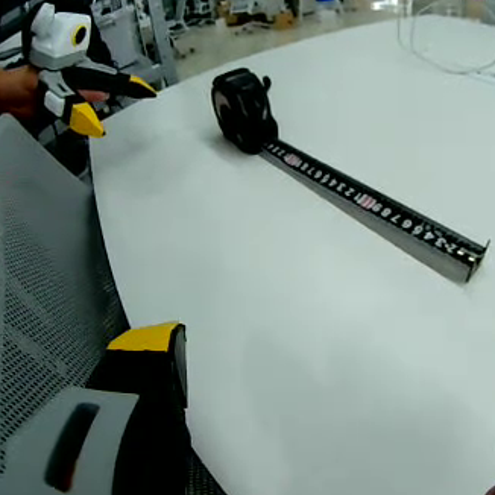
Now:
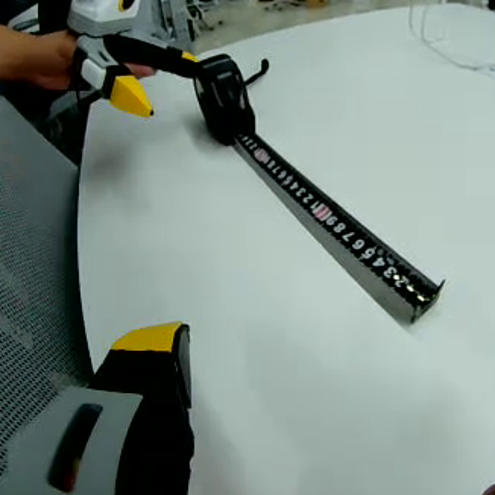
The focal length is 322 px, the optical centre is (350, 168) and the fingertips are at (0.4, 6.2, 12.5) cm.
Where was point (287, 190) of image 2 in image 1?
[327, 187]
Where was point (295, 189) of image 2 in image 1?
[334, 185]
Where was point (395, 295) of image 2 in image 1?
[449, 259]
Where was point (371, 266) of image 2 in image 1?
[423, 239]
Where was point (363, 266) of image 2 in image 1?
[416, 240]
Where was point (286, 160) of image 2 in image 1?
[319, 160]
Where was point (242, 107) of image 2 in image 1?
[264, 117]
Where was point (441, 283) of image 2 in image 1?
[486, 244]
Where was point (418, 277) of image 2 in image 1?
[465, 242]
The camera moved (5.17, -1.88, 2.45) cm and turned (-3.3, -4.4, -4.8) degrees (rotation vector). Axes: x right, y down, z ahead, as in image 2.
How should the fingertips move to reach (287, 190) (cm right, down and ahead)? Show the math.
Match in image 1: (327, 187)
Lens distortion: small
With the camera's turn undone = (327, 187) rotated by (3.3, 4.4, 4.8) degrees = (351, 167)
Parallax in x = 351 - 287 = 64 px
Pixels from centre = 351 - 350 = 1 px
Depth = (focal length × move right - pixels from centre × move ahead) / parallax = (322 × 5.17 - 1 × 2.45) / 64 = (1664.74 - 2.45) / 64 = 1662.29 / 64 = 26.0 cm
Right of the camera = (x - centre x) × depth / focal length = (287 - 350) × 26.0 / 322 = -5.1 cm
Down from the camera = (y - centre y) × depth / focal length = (190 - 168) × 26.0 / 322 = 1.8 cm
From the fingertips = (right, down, depth) - fingertips = (-5.1, 1.8, 26.0) - (0.4, 6.2, 12.5) = (-5.5, -4.4, 13.5) cm
Between the fingers? no
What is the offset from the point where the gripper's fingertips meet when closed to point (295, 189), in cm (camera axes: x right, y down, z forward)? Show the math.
Match in image 1: (334, 185)
Lens distortion: small
With the camera's turn undone = (334, 185) rotated by (3.3, 4.4, 4.8) degrees = (358, 166)
Parallax in x = 358 - 295 = 63 px
Pixels from centre = 358 - 350 = 8 px
Depth = (focal length × move right - pixels from centre × move ahead) / parallax = (322 × 5.17 - 8 × 2.45) / 63 = (1664.74 - 19.6) / 63 = 1645.14 / 63 = 26.1 cm
Right of the camera = (x - centre x) × depth / focal length = (295 - 350) × 26.1 / 322 = -4.5 cm
Down from the camera = (y - centre y) × depth / focal length = (189 - 168) × 26.1 / 322 = 1.7 cm
From the fingertips = (right, down, depth) - fingertips = (-4.5, 1.7, 26.1) - (0.4, 6.2, 12.5) = (-4.9, -4.5, 13.6) cm
Between the fingers? no
